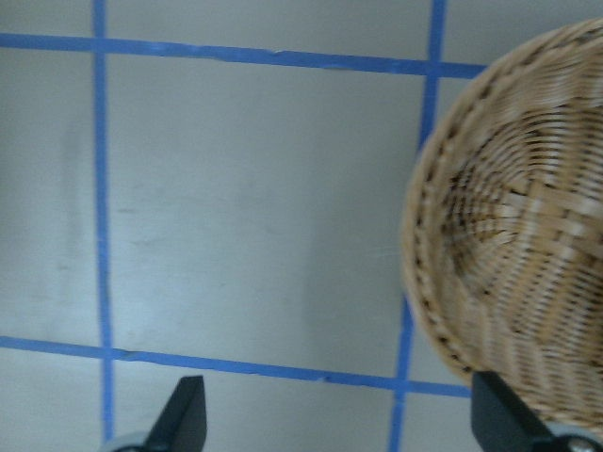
1. What's the as-the-crow-flies distance from the surface at (565, 206) to the surface at (392, 404) in cm? No need to be exact. Number only.
20
2. How far away from the viewer does the surface at (392, 404) sit in cm? No need to be exact. Number only.
34
3. In terms of distance to the camera, which is greater: the surface at (100, 341) or the surface at (565, 206)?
surface at (100, 341)
